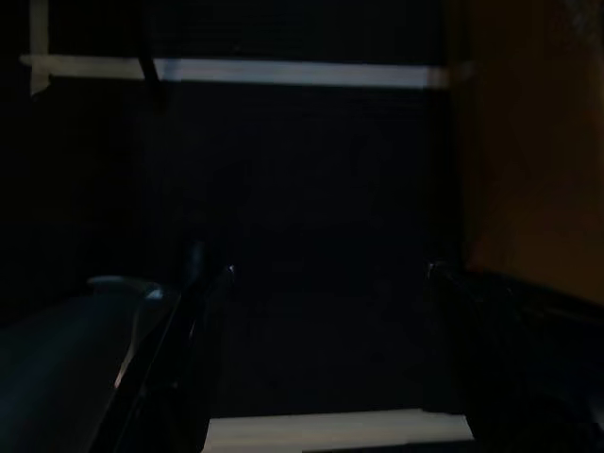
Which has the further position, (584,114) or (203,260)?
(203,260)

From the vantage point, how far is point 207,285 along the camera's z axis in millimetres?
87

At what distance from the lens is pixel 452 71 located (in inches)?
26.40

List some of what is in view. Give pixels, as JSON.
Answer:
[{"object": "brown box wall", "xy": [529, 142]}]

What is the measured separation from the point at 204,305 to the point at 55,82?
2.547 ft

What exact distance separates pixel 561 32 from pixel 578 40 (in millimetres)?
24

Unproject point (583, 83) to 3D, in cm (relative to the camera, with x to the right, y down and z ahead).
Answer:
(28.3, -13.5, 37.2)

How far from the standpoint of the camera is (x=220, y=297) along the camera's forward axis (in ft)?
0.297

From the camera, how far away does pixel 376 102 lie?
70.7 centimetres

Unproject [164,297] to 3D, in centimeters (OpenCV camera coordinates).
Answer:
(-9.1, 5.2, 25.8)

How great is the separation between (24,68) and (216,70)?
34.2cm

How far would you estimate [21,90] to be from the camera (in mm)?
679

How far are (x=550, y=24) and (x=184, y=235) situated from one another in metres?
0.594

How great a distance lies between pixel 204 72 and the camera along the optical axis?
2.259 ft

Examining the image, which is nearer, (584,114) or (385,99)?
(584,114)

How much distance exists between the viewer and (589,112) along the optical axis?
372 millimetres

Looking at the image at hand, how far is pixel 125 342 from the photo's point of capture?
0.200 meters
